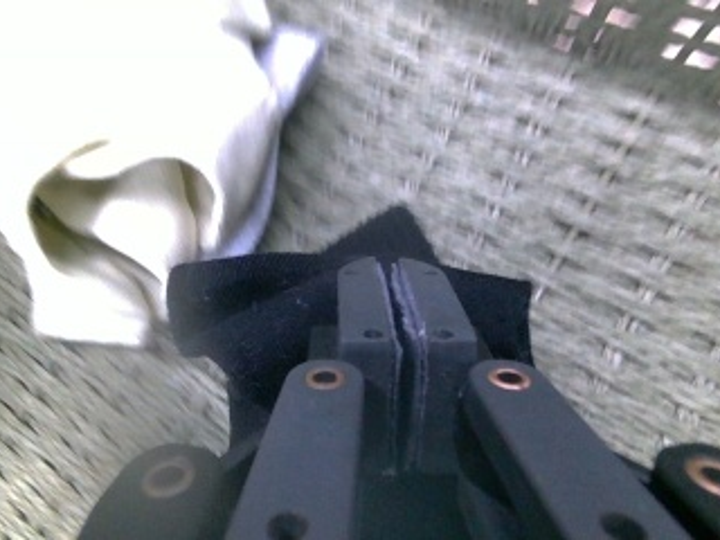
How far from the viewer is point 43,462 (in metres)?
0.160

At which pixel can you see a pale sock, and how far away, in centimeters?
[109,169], 11.2 centimeters

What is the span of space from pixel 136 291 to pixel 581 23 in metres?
0.159

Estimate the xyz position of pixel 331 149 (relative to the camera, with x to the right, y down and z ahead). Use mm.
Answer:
(-10, -42, 170)

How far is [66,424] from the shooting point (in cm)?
16.1

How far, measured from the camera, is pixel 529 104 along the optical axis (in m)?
0.163

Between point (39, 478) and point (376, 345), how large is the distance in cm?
14.8

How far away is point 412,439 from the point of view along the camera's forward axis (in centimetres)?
8.3

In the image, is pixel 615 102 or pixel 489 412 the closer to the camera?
pixel 489 412

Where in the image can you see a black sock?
(277, 313)

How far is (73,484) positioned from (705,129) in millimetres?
232

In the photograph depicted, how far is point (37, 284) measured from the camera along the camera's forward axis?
0.497 ft

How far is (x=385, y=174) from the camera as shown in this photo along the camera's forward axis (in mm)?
165

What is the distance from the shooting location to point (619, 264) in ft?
0.491

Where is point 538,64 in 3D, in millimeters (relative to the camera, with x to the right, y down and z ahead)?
(60, -69, 165)

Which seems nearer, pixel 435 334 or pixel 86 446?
pixel 435 334

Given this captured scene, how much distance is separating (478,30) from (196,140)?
0.113m

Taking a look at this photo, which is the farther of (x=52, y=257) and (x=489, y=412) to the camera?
(x=52, y=257)

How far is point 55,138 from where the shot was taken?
4.54 inches
